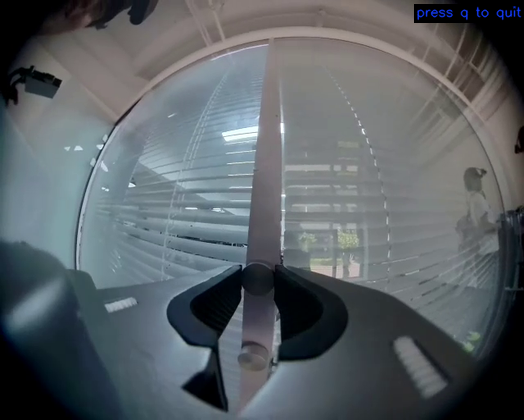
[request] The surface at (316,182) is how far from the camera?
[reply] Approx. 16.5 centimeters.
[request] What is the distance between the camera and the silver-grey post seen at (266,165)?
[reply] Approx. 12.8 centimeters.
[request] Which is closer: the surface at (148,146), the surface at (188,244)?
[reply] The surface at (188,244).
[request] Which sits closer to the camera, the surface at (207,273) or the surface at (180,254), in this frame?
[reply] The surface at (207,273).
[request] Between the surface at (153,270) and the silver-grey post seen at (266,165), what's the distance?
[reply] Approx. 26.9 centimeters.
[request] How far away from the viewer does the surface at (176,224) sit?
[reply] Approx. 19.0 centimeters.
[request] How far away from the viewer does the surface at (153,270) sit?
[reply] Approx. 17.7 centimeters.
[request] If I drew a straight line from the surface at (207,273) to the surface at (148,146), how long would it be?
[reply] Approx. 43.5 centimeters.
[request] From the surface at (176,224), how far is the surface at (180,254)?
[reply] Approx. 5.1 centimeters.
